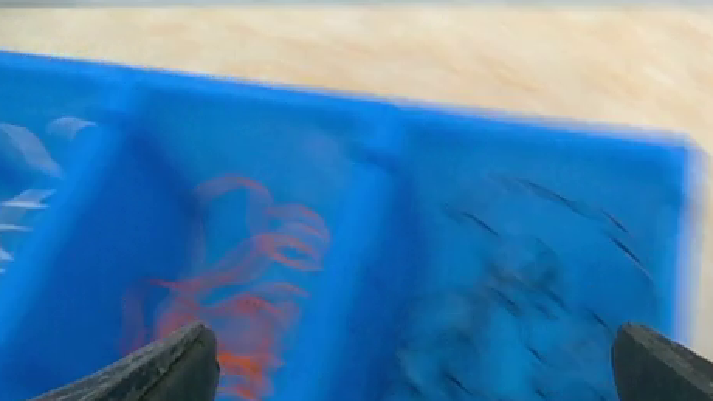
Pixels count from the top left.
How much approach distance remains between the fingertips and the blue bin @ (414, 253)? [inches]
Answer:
About 6 in, forward only.
